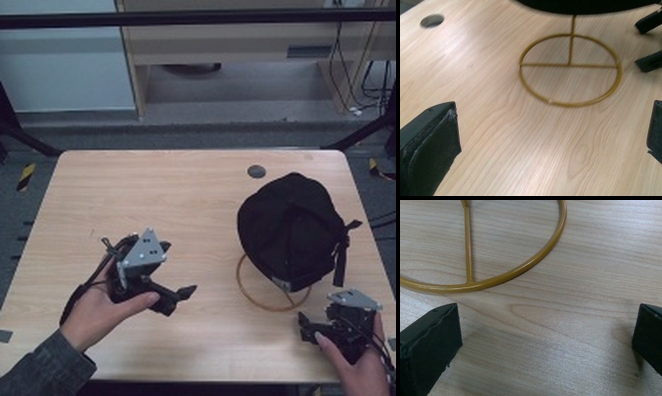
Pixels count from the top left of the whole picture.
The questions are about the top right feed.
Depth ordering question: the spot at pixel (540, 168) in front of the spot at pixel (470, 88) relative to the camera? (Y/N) Y
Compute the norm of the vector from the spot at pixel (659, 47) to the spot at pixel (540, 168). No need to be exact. Roughly 28 cm.
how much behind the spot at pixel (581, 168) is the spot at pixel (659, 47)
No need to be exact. The gap is 11 cm.
